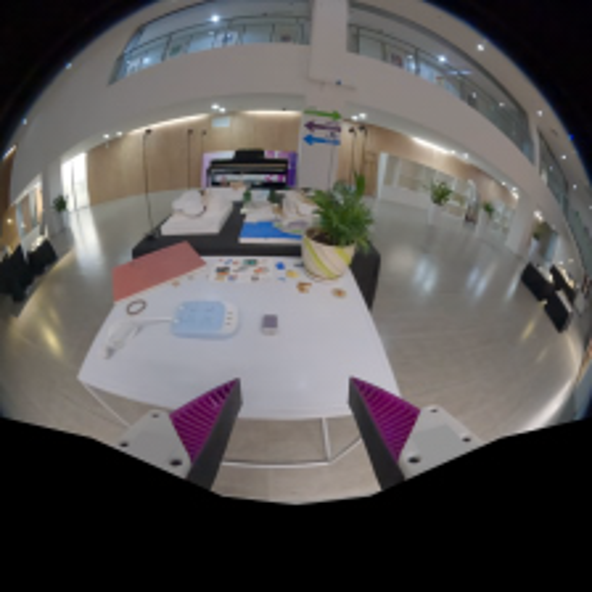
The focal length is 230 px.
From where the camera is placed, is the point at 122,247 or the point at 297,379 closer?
the point at 297,379

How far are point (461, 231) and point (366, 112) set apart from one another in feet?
12.623

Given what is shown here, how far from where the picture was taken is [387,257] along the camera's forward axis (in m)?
2.850

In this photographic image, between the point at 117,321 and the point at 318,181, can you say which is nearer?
the point at 117,321

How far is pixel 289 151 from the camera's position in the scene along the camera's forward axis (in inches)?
187.76

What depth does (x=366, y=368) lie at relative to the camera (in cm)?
51.7

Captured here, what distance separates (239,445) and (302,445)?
1.099ft

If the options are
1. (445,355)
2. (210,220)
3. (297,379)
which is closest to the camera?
(297,379)

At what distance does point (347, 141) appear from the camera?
4575mm

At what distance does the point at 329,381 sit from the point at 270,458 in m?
0.828

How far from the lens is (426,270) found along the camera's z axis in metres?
2.696

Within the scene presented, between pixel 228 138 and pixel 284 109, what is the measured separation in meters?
1.529

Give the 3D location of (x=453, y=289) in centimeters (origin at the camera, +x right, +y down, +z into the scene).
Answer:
(196.6, -6.8, 241.0)

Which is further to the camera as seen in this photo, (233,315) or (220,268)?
(220,268)

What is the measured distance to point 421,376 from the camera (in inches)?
55.63

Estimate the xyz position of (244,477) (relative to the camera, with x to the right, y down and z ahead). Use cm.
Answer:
(-25.8, 90.8, 85.3)

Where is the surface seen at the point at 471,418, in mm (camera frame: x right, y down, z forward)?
(1251, 885, 1074)

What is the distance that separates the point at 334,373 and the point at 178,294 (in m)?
0.525

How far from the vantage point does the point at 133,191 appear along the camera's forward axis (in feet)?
15.554

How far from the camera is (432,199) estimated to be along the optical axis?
4.253 metres

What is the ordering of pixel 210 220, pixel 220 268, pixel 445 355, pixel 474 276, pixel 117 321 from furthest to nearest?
pixel 474 276 > pixel 445 355 > pixel 210 220 > pixel 220 268 > pixel 117 321

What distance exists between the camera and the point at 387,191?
17.492ft

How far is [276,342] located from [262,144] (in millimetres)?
5611
